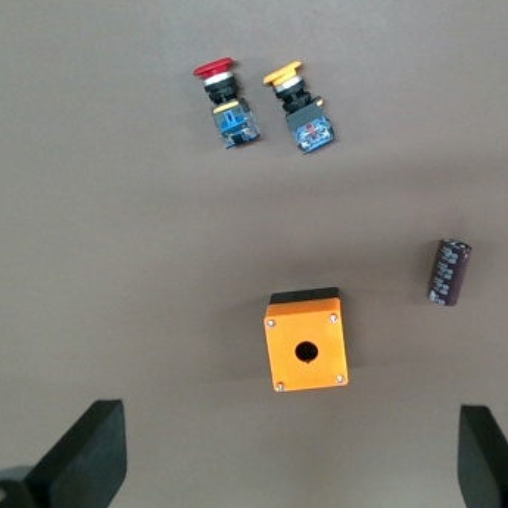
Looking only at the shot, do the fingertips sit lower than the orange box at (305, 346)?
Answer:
yes
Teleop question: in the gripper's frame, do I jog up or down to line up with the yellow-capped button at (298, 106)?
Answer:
up
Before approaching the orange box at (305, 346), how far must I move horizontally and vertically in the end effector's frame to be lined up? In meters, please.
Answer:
0.014 meters to the left; 0.115 meters down
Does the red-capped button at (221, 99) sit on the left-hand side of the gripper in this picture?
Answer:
yes
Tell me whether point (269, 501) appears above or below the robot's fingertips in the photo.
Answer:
below
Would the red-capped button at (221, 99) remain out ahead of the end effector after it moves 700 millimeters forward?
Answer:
no
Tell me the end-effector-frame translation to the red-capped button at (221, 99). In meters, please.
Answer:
0.089 meters to the left; 0.120 meters up; 0.374 meters forward
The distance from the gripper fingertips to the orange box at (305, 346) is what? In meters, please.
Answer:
0.394 meters
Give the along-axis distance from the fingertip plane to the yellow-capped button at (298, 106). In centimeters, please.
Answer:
37.7 centimeters
